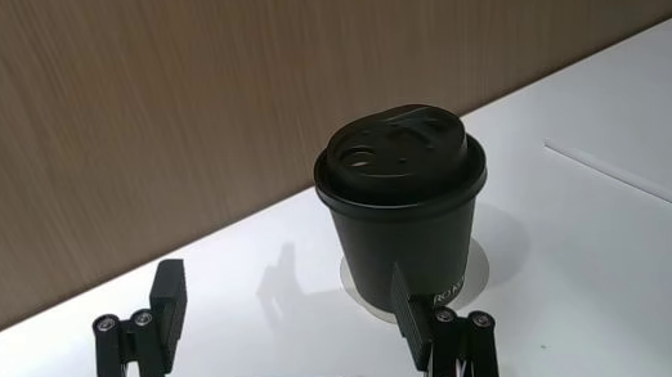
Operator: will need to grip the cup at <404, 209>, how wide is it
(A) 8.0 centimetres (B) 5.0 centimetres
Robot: A
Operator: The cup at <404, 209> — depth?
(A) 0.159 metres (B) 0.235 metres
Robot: B
